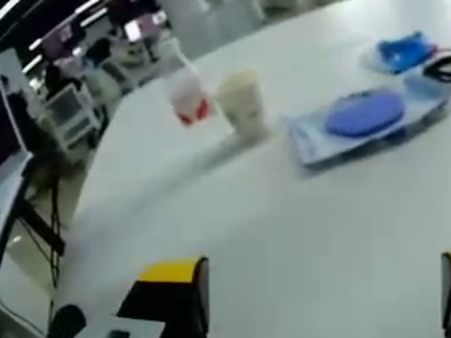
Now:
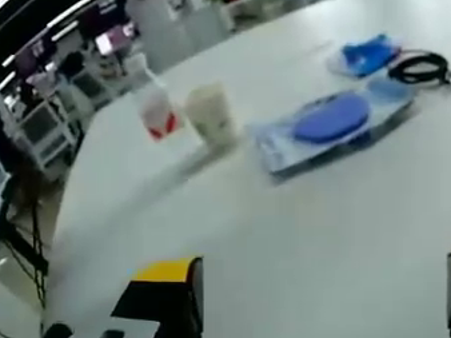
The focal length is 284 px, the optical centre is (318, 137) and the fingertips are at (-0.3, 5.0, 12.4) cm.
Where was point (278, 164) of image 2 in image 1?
[310, 156]
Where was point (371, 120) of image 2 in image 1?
[406, 117]
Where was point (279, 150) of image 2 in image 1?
[312, 142]
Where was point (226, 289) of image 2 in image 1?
[243, 282]
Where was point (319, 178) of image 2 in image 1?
[350, 173]
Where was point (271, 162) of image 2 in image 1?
[303, 154]
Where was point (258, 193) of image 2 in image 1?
[287, 184]
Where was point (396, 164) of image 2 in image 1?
[429, 164]
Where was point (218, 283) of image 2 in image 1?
[238, 275]
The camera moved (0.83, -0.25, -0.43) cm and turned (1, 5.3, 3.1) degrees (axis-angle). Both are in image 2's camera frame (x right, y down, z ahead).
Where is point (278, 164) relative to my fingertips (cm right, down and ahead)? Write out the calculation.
Match in image 1: (310, 156)
Lens distortion: small
With the camera's turn undone = (310, 156) rotated by (-1, -5.3, -3.1) degrees = (285, 162)
Disparity in x = 285 - 278 = 7 px, too small to triangulate
Depth by eye ~ 32.1 cm
Right of the camera = (x - centre x) * depth / focal length = (278 - 318) * 32.1 / 284 = -4.5 cm
Down from the camera = (y - centre y) * depth / focal length = (164 - 137) * 32.1 / 284 = 3.1 cm
Offset = (right, down, depth) - fingertips = (-4.5, 3.1, 32.1) - (-0.3, 5.0, 12.4) = (-4.2, -1.9, 19.7) cm
Between the fingers? no
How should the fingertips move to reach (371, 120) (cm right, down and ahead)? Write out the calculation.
Match in image 1: (406, 117)
Lens distortion: small
With the camera's turn undone = (406, 117) rotated by (-1, -5.3, -3.1) degrees = (377, 118)
Disparity in x = 377 - 371 = 6 px, too small to triangulate
Depth by eye ~ 35.2 cm
Right of the camera = (x - centre x) * depth / focal length = (371 - 318) * 35.2 / 284 = 6.6 cm
Down from the camera = (y - centre y) * depth / focal length = (120 - 137) * 35.2 / 284 = -2.1 cm
Offset = (right, down, depth) - fingertips = (6.6, -2.1, 35.2) - (-0.3, 5.0, 12.4) = (6.9, -7.1, 22.8) cm
Between the fingers? no
